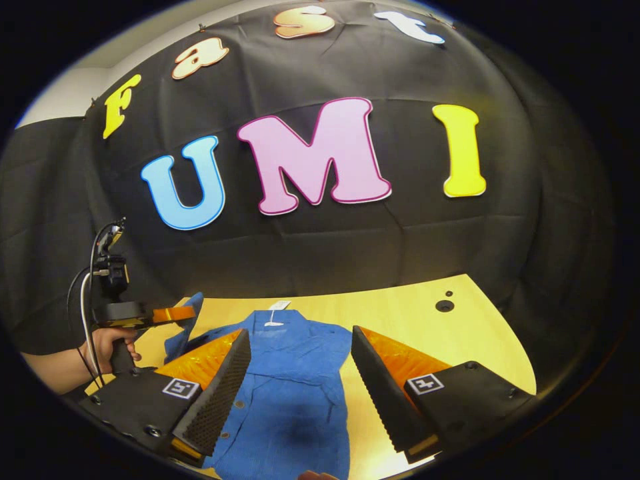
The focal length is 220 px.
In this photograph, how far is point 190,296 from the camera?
78.9cm

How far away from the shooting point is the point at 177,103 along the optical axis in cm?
45.9

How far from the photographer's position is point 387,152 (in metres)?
0.49

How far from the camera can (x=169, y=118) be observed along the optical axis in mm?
482

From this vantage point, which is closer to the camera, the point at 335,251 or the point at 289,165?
the point at 289,165

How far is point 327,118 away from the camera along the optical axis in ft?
1.51

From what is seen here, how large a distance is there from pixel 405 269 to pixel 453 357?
36.4 centimetres

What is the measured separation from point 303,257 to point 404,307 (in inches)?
13.99

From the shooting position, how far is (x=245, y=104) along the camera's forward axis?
0.47 metres

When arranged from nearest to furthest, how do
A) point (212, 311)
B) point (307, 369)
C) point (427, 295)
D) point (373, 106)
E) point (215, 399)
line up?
1. point (215, 399)
2. point (307, 369)
3. point (373, 106)
4. point (427, 295)
5. point (212, 311)

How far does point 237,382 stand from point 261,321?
0.54 meters

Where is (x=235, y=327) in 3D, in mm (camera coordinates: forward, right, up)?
(574, -254, -307)

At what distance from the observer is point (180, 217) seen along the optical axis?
24.99 inches

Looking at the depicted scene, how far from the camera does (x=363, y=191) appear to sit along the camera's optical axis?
0.54 m

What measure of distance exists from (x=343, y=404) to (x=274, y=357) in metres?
0.21

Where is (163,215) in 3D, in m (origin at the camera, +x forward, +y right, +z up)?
(0.634, -0.577, 0.111)

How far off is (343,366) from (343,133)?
2.040 feet

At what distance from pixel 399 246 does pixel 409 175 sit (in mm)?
235

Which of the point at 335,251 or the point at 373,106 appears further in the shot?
the point at 335,251

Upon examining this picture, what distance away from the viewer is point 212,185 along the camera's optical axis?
58.4 cm

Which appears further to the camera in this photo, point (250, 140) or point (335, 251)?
point (335, 251)

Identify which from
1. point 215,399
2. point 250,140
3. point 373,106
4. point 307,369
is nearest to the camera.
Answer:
point 215,399

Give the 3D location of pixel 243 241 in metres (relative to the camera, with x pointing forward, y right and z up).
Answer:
(0.656, -0.246, -0.005)
